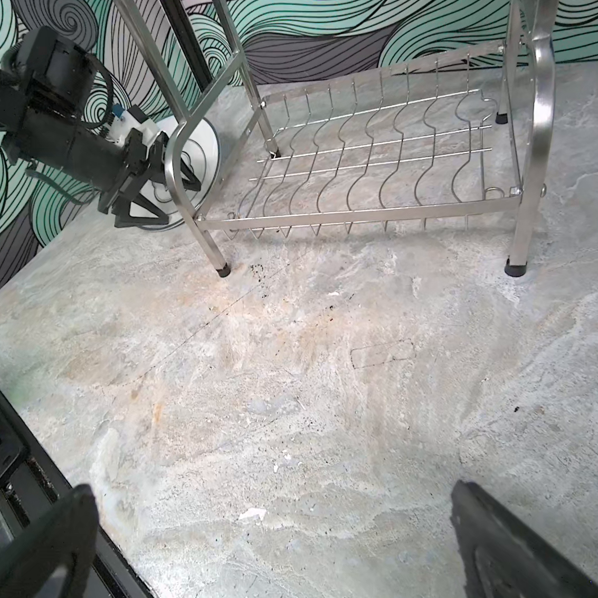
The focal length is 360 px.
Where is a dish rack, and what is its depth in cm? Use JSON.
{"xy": [376, 133], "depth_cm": 51.4}
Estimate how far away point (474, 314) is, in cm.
30.9
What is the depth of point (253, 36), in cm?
74.2
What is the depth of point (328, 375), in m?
0.32
